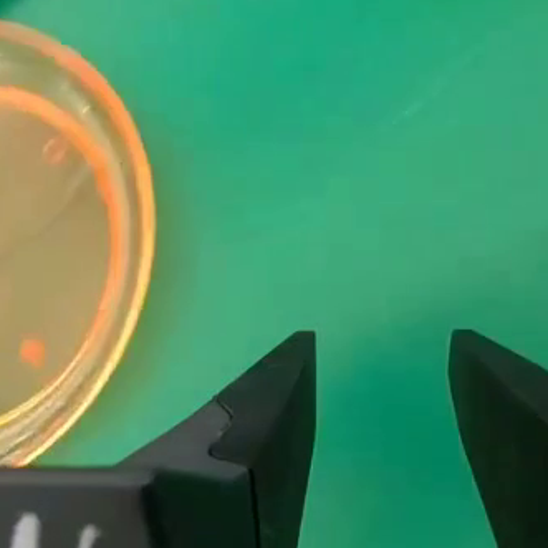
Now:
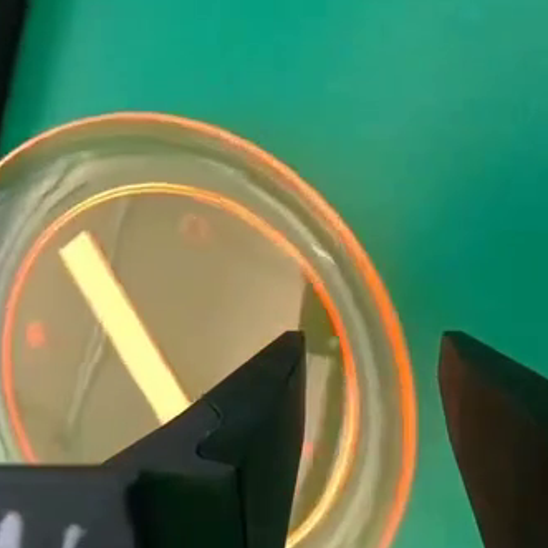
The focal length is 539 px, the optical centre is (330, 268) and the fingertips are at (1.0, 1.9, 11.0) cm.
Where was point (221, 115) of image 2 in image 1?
[121, 75]
